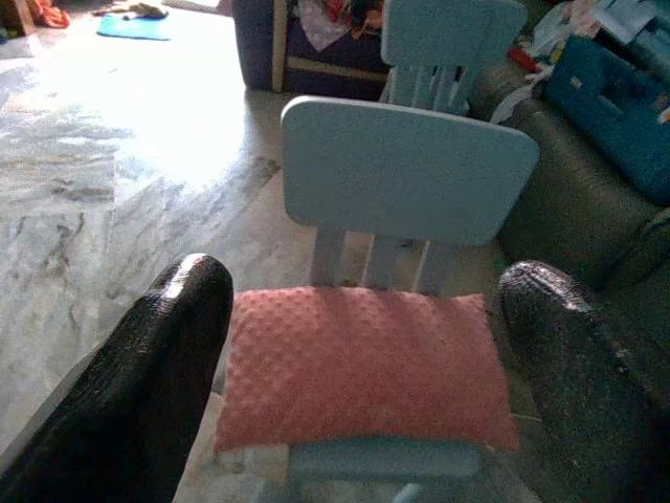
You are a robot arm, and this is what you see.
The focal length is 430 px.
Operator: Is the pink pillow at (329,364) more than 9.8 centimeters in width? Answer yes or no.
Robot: Yes.
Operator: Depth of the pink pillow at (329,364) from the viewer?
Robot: 58.4 centimeters.
